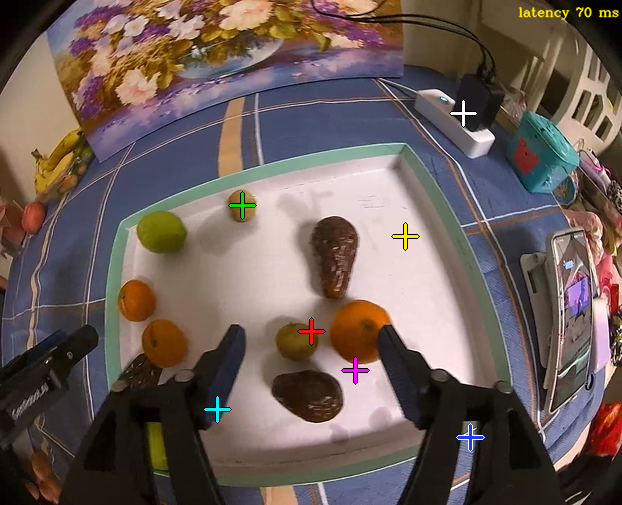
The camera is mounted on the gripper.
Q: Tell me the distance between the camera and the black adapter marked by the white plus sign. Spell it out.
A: nineteen centimetres
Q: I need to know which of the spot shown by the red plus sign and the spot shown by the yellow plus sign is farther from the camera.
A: the spot shown by the yellow plus sign
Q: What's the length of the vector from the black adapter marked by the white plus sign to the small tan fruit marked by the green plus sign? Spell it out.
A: twenty-six centimetres
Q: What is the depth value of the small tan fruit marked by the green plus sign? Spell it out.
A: eighteen centimetres
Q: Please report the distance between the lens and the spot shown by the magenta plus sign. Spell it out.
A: fifteen centimetres
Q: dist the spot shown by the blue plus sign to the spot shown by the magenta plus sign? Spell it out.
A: twelve centimetres
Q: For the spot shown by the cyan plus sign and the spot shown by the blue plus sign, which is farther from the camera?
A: the spot shown by the blue plus sign
